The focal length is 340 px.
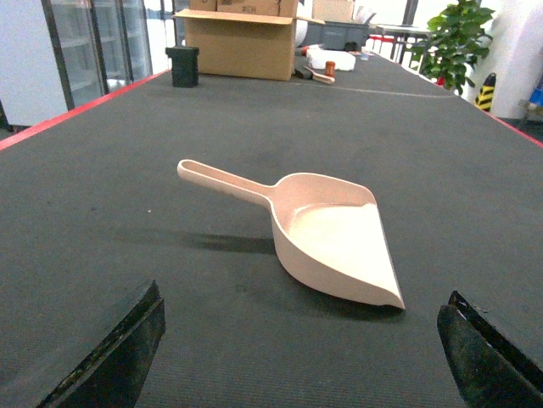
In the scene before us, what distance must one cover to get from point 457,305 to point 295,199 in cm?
43.5

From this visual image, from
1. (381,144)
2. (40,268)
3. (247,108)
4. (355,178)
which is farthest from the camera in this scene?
(247,108)

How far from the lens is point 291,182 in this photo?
1.672 feet

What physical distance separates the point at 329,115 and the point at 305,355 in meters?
0.903

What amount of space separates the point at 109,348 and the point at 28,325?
336 mm

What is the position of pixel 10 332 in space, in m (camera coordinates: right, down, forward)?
(-0.254, 0.114, 0.319)

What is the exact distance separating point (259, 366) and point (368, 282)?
14.1cm

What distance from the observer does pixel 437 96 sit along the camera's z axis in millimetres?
1391

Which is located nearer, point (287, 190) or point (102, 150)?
point (287, 190)

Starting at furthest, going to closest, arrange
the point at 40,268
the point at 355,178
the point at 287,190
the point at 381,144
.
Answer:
the point at 381,144, the point at 355,178, the point at 287,190, the point at 40,268

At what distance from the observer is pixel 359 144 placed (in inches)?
33.86

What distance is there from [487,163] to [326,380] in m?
0.680

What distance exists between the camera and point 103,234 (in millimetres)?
464

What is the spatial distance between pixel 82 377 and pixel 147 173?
0.635 meters

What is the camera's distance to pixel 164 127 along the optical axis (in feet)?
3.027

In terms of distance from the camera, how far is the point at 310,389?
29.2 centimetres

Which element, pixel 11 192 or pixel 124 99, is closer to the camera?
pixel 11 192

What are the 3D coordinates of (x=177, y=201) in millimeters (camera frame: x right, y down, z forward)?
(-169, -18, 561)

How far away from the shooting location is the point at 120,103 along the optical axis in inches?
43.76

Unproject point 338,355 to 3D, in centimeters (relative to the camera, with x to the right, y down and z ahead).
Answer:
(5.4, 13.5, 32.0)

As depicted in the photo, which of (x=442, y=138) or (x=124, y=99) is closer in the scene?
(x=442, y=138)

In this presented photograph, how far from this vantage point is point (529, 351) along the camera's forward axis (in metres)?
0.072

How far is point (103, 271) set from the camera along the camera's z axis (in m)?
0.397
